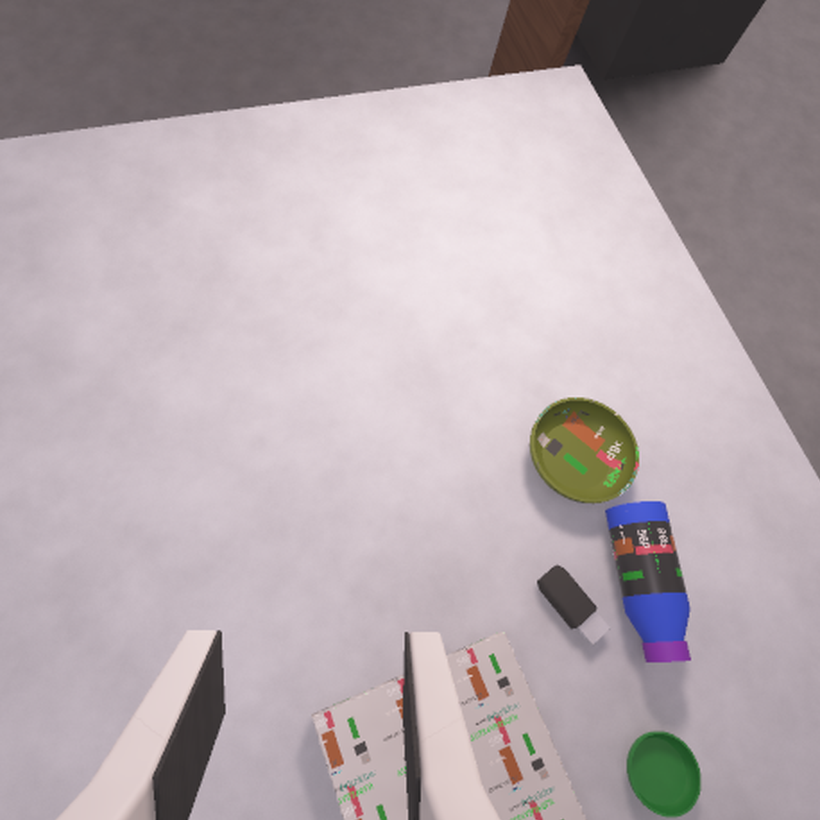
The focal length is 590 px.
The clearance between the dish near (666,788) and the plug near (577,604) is 6.4 cm.
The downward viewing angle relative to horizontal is 66 degrees.
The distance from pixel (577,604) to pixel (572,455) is 12.0 cm.
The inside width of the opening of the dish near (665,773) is 4.7 cm.
